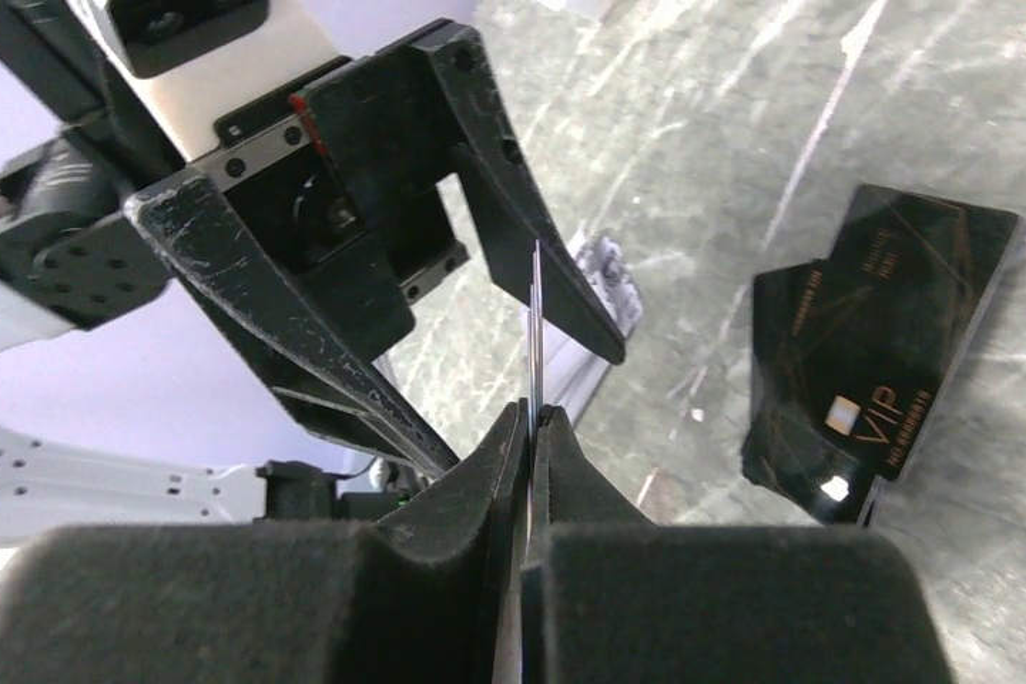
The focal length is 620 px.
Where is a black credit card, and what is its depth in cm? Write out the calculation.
Pixel: (915, 260)
Endpoints: (826, 437), (942, 199)
Size in the image = sqrt((942 - 826)**2 + (437 - 199)**2) = 265 px
Physical size ~ 8.4 cm
Distance = focal length * physical size / size in the image = 620 * 8.4 / 265 = 19.7 cm
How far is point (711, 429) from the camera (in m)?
0.270
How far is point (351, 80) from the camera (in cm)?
18.9
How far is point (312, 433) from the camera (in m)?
0.222
